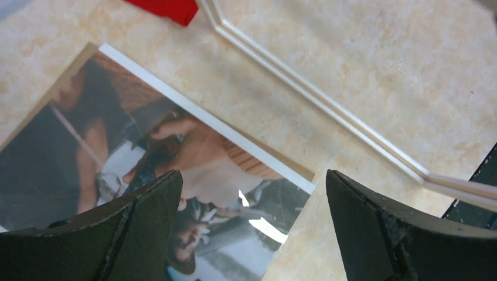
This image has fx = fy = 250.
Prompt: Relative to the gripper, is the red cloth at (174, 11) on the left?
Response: yes

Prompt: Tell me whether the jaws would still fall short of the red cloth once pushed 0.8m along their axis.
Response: no

